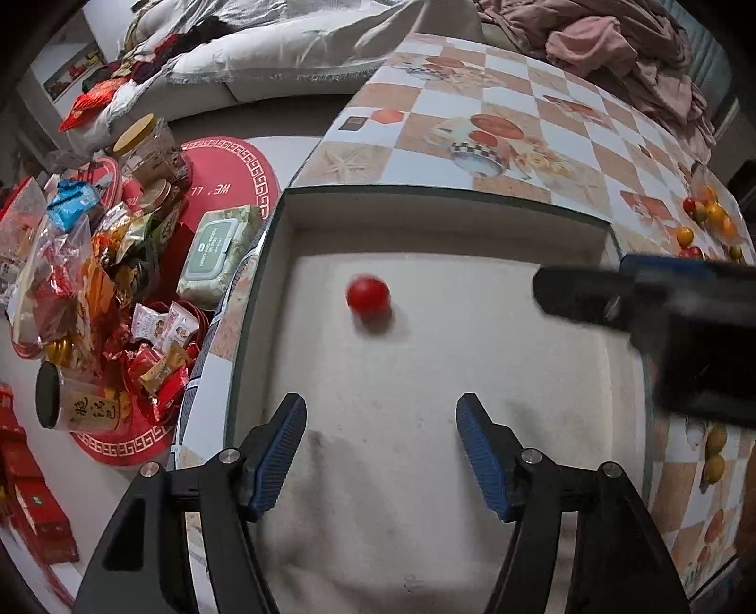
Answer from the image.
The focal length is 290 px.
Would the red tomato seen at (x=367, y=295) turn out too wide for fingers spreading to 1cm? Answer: yes
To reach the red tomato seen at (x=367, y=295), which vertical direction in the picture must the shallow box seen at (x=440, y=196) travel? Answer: down
